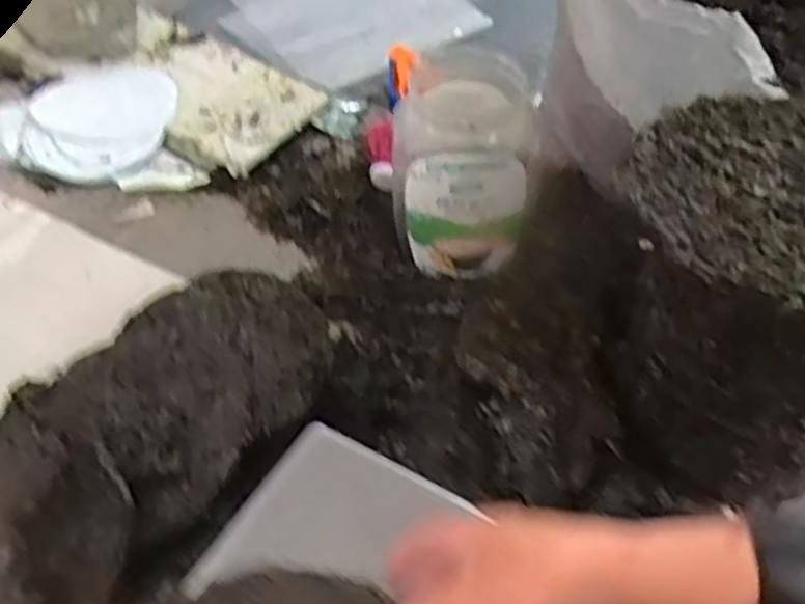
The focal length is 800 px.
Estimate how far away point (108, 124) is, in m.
0.949
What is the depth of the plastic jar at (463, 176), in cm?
80.1
